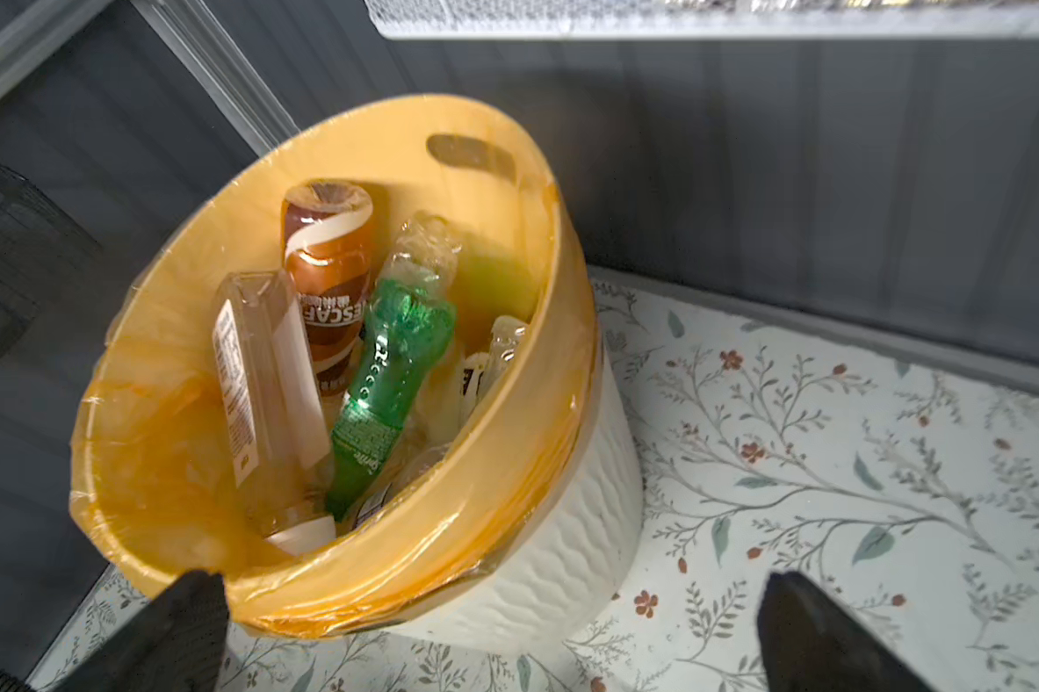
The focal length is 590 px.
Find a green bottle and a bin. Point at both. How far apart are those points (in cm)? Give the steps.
Green bottle: pixel (410, 316), depth ≈ 35.2 cm
Bin: pixel (492, 558), depth ≈ 24.7 cm
Difference across the image ≈ 10.0 cm
Depth difference = 35.2 - 24.7 = 10.5 cm
Distance = sqrt(difference across the image^2 + depth difference^2) = sqrt(10.0^2 + 10.5^2) = 14.5 cm
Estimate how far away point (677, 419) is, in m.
0.492
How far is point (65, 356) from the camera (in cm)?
60.2
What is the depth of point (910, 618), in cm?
36.7
